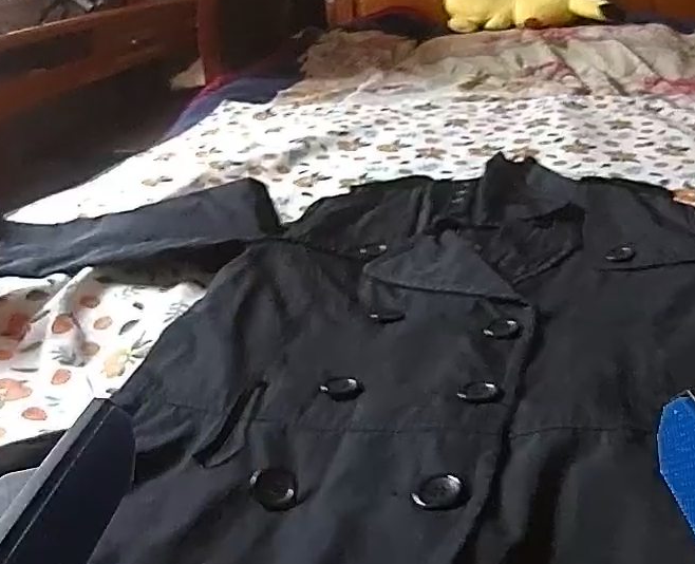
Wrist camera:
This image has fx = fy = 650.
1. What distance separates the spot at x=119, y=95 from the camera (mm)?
1779
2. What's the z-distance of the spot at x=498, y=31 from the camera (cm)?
168.2
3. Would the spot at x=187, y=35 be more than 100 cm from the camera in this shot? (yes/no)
yes
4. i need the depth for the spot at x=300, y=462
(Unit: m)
0.368
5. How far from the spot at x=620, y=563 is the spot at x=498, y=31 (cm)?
168.1
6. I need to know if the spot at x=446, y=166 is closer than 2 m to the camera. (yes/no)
yes
